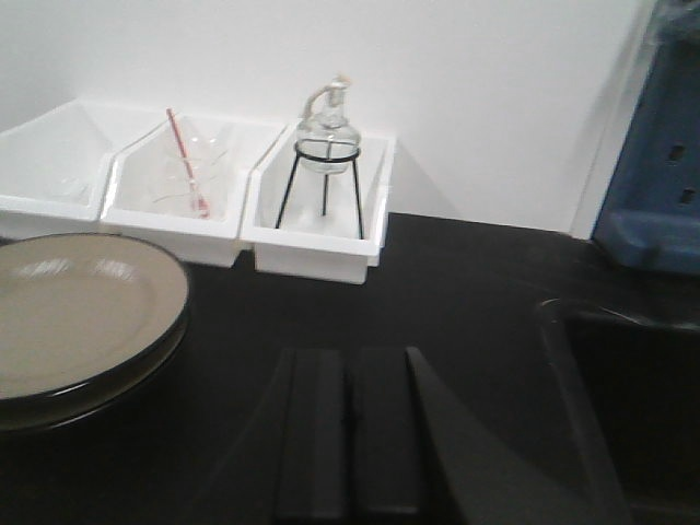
**Question:** Find the real distance, not the image one, between the spot at pixel (27,289) and the spot at pixel (96,128). [centimeters] No need to be exact. Answer in JSON.
**Answer:** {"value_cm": 38}

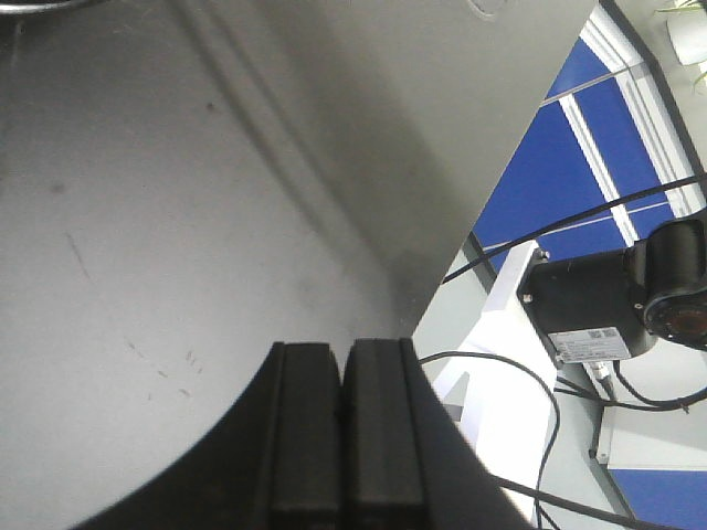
**Question:** Find the real distance, not the image one, between the spot at pixel (175,204) and the spot at pixel (362,130). [centimeters] No need to be exact. Answer in JSON.
**Answer:** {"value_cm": 17}

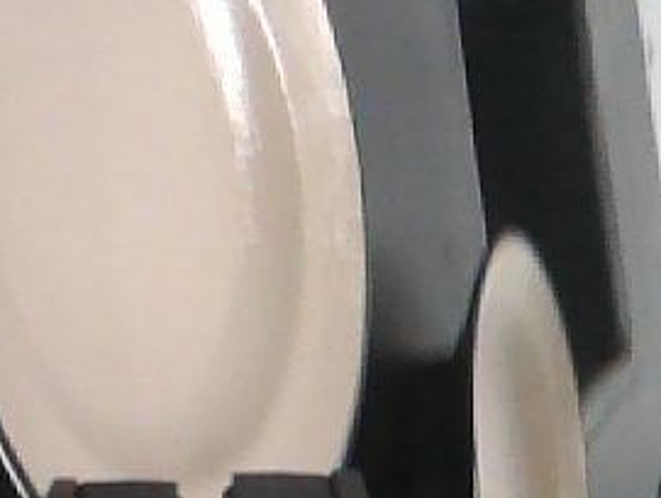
**Question:** Find the real distance, not the image one, between the spot at pixel (613,289) and the spot at pixel (93,252). [centimeters] No need to be exact. Answer in JSON.
**Answer:** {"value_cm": 93}

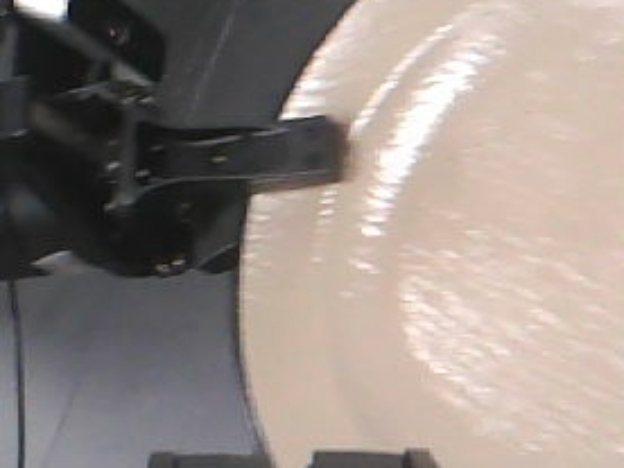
**Question:** Find the real distance, not the image one, between the spot at pixel (313,157) and the spot at pixel (546,211). [centimeters] No need to be exact. Answer in JSON.
**Answer:** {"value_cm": 8}

